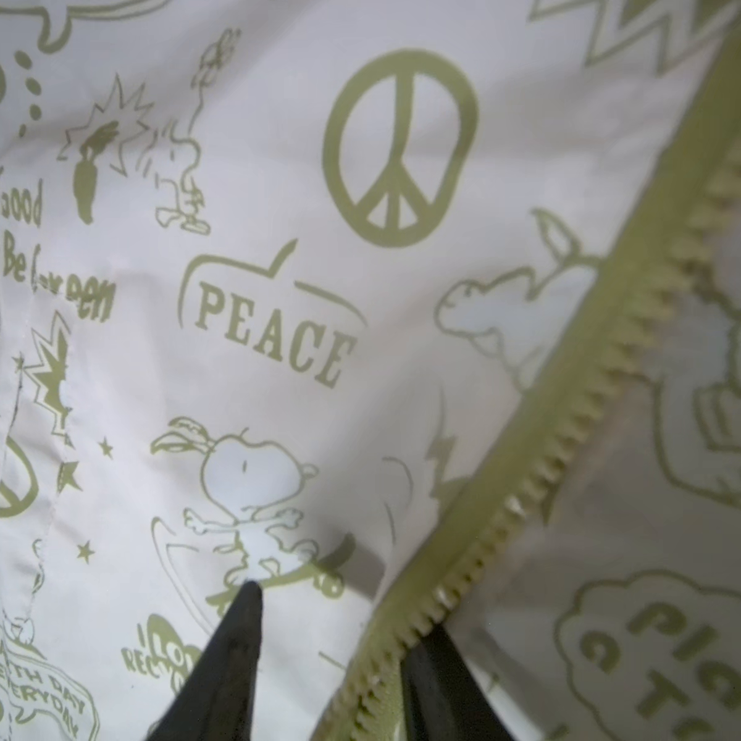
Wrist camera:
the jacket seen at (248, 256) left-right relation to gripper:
left
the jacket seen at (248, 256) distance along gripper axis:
0.035 metres
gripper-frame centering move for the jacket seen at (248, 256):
0.019 metres to the left, 0.067 metres up
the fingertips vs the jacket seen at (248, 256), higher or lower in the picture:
lower
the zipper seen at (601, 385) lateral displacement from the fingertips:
0.045 metres to the right
